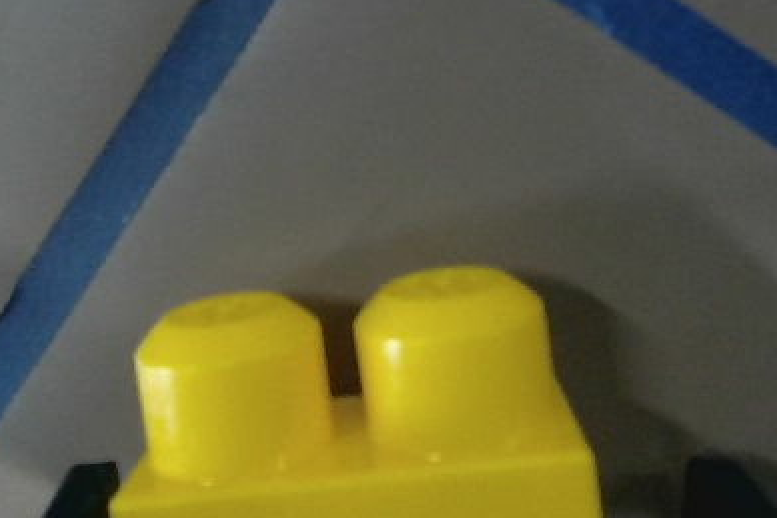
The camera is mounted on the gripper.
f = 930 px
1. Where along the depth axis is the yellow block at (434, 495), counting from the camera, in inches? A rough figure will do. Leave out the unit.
5
